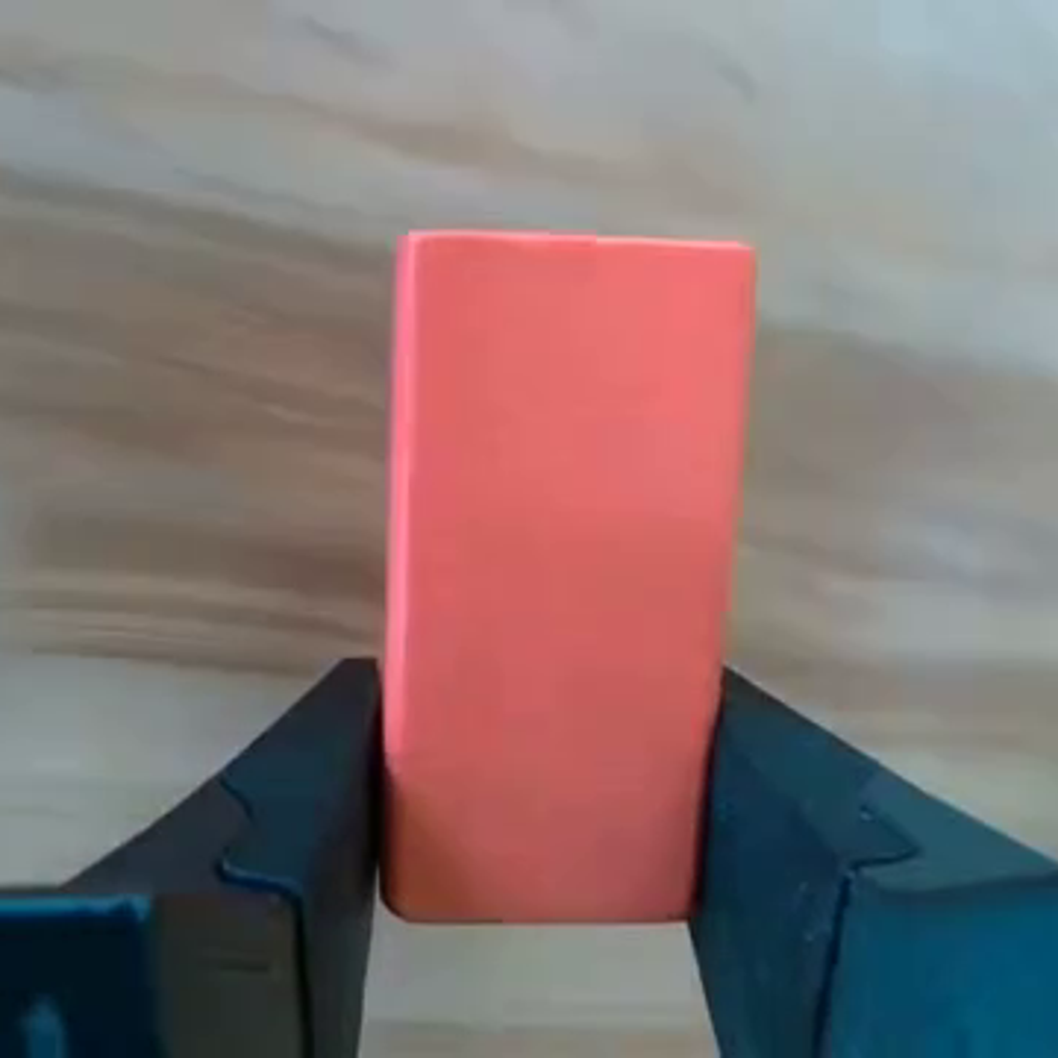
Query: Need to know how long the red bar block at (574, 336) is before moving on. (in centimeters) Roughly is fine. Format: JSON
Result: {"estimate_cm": 6}
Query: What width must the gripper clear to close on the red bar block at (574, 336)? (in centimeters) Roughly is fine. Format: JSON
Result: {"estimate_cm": 3}
